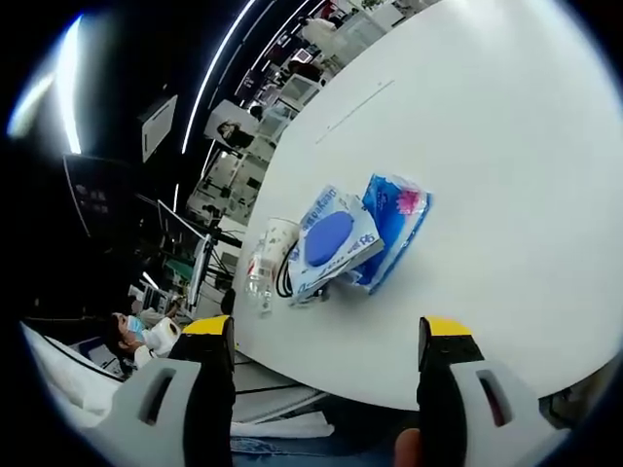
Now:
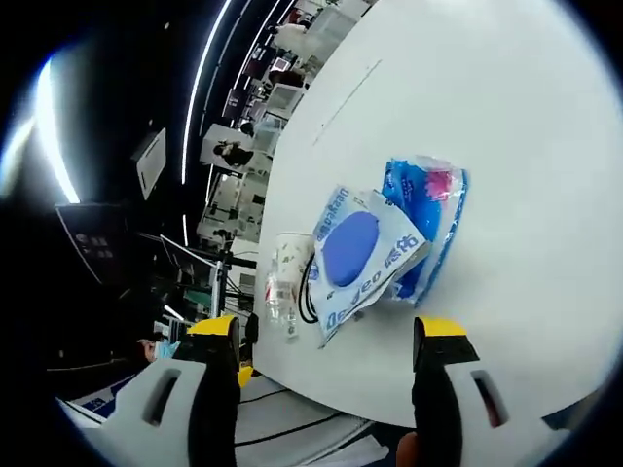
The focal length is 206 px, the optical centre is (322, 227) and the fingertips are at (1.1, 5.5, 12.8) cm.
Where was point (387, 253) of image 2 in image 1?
[352, 244]
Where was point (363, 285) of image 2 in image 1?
[329, 265]
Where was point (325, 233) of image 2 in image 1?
[310, 224]
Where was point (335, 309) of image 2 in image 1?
[305, 281]
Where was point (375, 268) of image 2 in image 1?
[341, 254]
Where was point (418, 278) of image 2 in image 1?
[375, 272]
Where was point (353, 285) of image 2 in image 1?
[323, 266]
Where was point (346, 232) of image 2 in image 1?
[327, 225]
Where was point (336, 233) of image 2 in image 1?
[319, 225]
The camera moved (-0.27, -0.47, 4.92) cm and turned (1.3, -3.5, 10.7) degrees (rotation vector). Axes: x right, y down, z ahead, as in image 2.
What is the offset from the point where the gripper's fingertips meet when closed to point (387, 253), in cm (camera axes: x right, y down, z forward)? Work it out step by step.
Match in image 1: (352, 244)
Lens distortion: too large to triangulate
Depth by eye ≈ 13.7 cm
Right of the camera ≈ 4.5 cm
Down from the camera ≈ 1.8 cm
From the fingertips = (right, down, depth) - fingertips = (4.5, 1.8, 13.7) - (1.1, 5.5, 12.8) = (3.4, -3.7, 0.9) cm
Between the fingers? no
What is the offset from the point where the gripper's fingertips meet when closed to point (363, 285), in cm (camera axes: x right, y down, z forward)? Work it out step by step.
Match in image 1: (329, 265)
Lens distortion: too large to triangulate
Depth by eye ≈ 13.7 cm
Right of the camera ≈ 2.9 cm
Down from the camera ≈ 4.0 cm
From the fingertips = (right, down, depth) - fingertips = (2.9, 4.0, 13.7) - (1.1, 5.5, 12.8) = (1.8, -1.5, 0.9) cm
Between the fingers? maybe
